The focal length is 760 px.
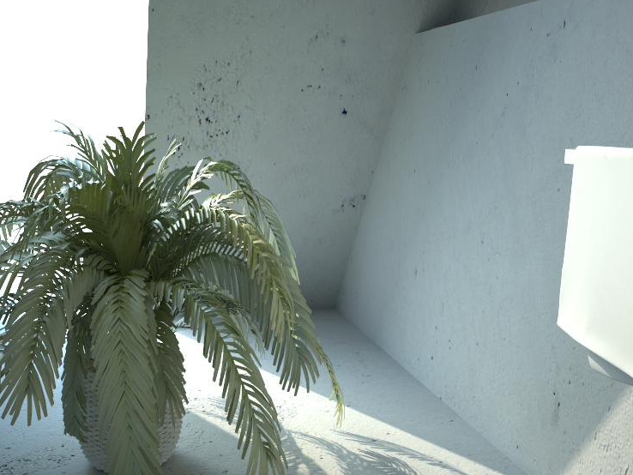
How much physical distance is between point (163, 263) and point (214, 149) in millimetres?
1056

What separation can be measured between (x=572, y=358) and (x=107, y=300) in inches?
42.4

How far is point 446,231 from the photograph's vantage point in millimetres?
2474

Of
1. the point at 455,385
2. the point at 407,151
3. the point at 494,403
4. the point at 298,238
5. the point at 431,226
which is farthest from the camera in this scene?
the point at 298,238

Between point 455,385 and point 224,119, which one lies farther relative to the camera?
point 224,119

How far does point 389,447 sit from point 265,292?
674 millimetres

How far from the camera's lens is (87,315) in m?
1.77

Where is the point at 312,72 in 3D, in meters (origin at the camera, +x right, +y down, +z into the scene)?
(-0.01, -0.60, 2.72)

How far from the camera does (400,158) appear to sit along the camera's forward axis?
2.86 m

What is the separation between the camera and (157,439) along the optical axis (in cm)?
156

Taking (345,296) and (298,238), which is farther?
(345,296)

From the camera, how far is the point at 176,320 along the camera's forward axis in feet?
11.3

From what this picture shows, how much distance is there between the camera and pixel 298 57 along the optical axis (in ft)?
8.75

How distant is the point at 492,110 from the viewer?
7.06 feet

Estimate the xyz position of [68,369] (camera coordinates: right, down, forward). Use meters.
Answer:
(-0.57, 0.30, 1.75)

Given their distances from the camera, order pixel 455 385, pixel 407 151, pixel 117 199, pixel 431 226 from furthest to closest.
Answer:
pixel 407 151, pixel 431 226, pixel 455 385, pixel 117 199

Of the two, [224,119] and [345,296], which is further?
[345,296]

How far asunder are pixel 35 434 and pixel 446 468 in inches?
45.4

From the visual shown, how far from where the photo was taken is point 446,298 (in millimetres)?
2486

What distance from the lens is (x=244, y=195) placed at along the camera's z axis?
2.08 meters

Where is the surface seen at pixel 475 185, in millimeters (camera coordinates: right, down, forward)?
(475, -155, 2268)

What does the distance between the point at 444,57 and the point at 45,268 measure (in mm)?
1452

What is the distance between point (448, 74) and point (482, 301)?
74 cm
